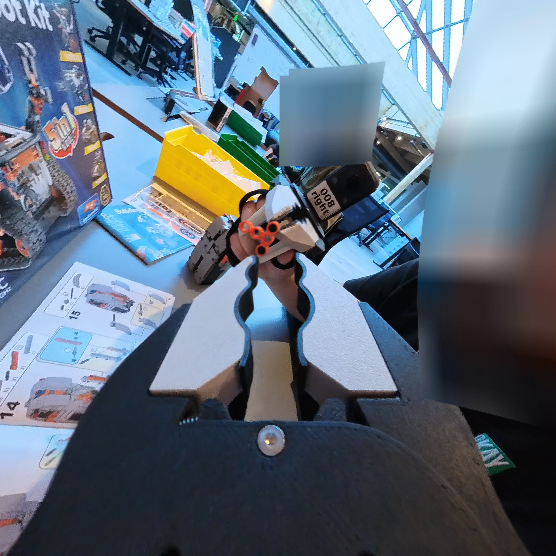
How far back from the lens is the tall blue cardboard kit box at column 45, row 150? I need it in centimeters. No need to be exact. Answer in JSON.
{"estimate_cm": 23}

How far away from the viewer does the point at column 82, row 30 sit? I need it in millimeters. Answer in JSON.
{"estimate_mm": 3267}

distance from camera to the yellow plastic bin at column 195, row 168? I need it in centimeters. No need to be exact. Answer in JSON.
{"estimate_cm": 54}

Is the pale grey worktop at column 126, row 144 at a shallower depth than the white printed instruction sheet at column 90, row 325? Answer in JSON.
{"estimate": false}

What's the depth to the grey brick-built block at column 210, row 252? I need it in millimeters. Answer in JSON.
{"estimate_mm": 386}

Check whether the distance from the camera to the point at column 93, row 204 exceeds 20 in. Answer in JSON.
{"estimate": false}

